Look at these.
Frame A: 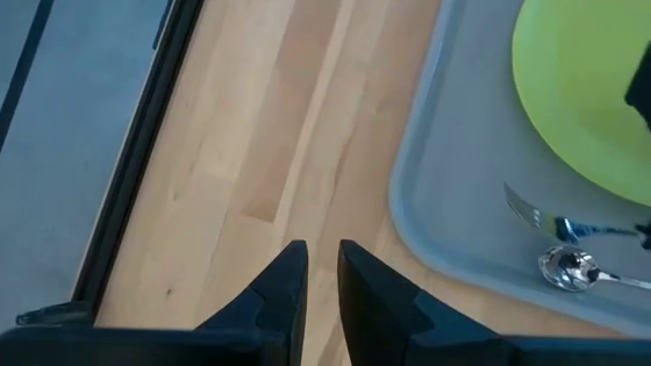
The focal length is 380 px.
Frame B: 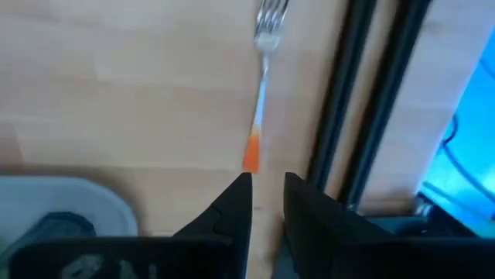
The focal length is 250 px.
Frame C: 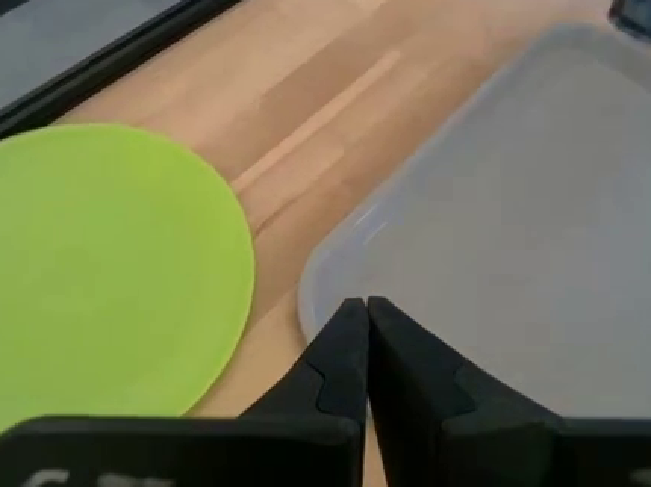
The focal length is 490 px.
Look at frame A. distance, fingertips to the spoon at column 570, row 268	28 cm.
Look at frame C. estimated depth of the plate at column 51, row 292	34 cm.
